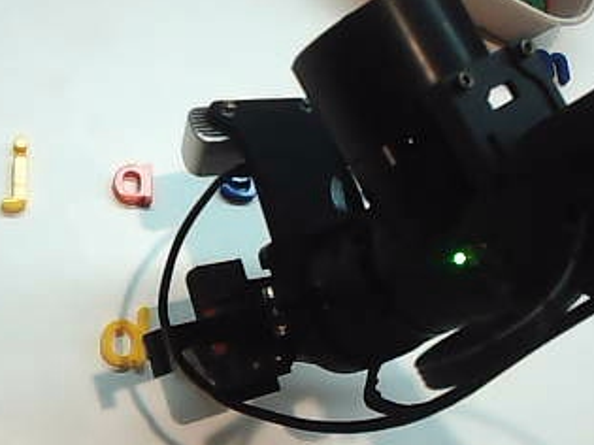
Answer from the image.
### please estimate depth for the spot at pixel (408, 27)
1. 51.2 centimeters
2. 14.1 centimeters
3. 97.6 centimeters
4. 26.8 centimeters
4

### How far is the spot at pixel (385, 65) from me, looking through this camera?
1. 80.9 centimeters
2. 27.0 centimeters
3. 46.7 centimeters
2

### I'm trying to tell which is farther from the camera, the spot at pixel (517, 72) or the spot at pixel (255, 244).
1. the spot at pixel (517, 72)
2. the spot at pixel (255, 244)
2

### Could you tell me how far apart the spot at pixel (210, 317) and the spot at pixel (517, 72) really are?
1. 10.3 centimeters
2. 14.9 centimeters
2

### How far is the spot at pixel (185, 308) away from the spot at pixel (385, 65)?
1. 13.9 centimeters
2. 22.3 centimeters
2

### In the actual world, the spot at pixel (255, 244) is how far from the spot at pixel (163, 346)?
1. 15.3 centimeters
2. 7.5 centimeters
1

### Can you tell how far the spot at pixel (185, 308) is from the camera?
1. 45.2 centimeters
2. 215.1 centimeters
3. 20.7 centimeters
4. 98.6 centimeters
1

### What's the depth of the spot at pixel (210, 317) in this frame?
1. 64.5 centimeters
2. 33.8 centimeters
2

